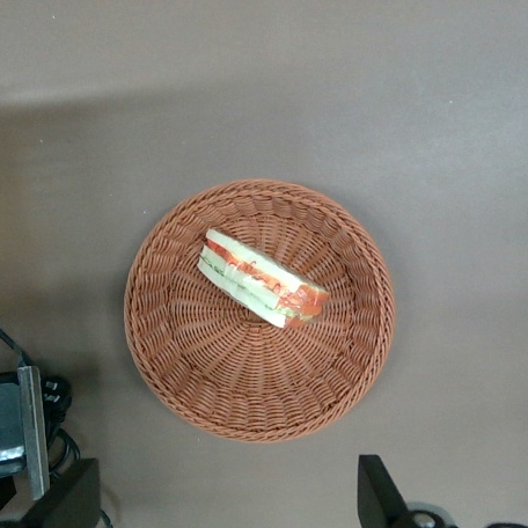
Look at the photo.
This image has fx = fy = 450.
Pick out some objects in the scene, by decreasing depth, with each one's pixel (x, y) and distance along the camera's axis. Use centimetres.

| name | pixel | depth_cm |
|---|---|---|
| brown wicker basket | [225, 371] | 54.2 |
| sandwich | [280, 297] | 40.9 |

